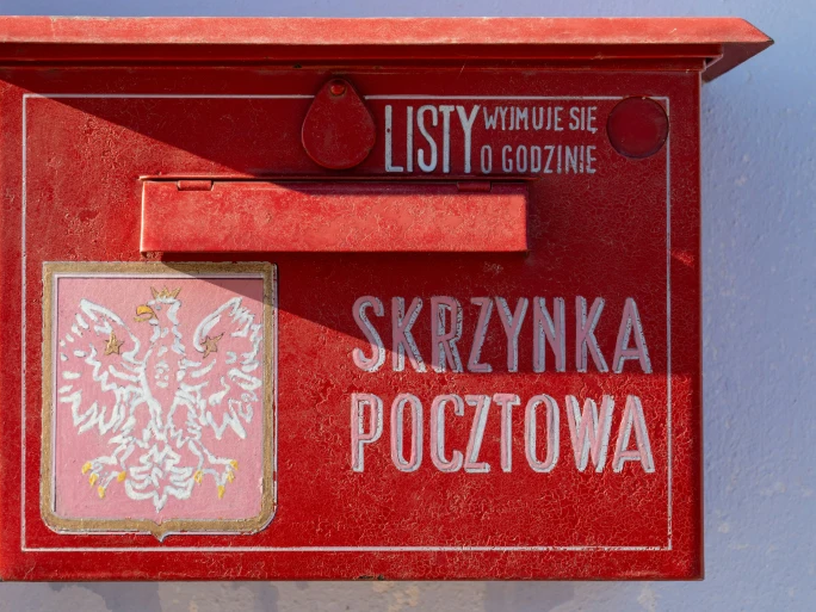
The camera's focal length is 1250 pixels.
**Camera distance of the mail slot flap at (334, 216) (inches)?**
29.4 inches.

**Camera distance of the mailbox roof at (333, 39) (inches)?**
29.1 inches.

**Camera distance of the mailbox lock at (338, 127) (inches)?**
29.9 inches.

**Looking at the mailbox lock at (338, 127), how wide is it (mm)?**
43 millimetres.

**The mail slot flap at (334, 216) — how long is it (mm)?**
226 millimetres.

